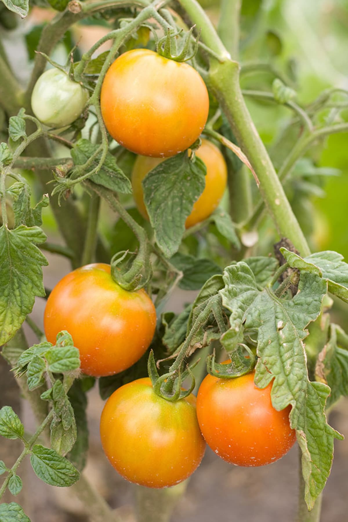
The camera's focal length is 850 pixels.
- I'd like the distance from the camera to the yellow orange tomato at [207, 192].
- It's roughly 0.571 meters from the lens.
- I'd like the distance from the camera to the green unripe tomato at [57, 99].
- It's roughly 0.480 meters from the lens.
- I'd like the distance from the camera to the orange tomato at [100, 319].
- It's roughly 0.473 meters from the lens.
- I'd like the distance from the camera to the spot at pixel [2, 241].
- It's roughly 0.446 meters from the lens.
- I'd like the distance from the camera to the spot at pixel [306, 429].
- It's roughly 0.444 meters from the lens.
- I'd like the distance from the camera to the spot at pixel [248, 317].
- It's roughly 0.443 meters from the lens.
